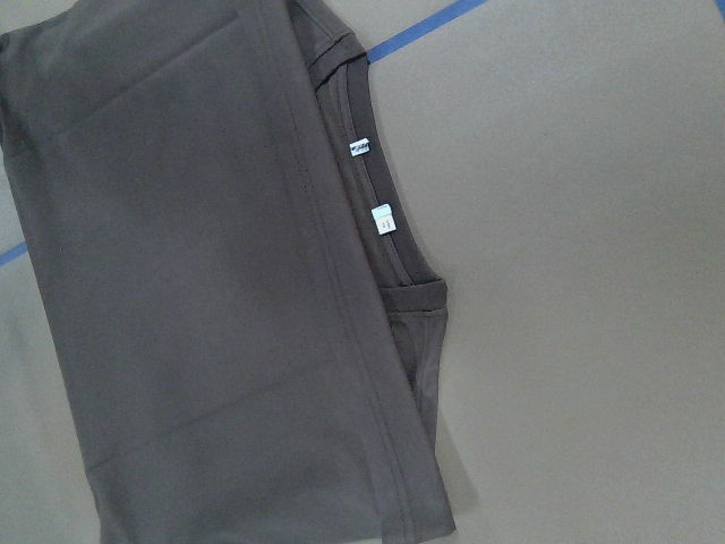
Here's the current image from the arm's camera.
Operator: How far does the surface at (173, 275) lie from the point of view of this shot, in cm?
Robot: 41.9
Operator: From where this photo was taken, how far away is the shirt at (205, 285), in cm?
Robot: 40.9
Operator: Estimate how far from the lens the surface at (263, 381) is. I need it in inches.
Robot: 15.4
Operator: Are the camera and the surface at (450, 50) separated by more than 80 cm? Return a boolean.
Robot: false
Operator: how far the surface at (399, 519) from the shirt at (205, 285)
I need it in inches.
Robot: 8.8
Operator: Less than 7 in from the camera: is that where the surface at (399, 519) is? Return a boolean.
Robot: false
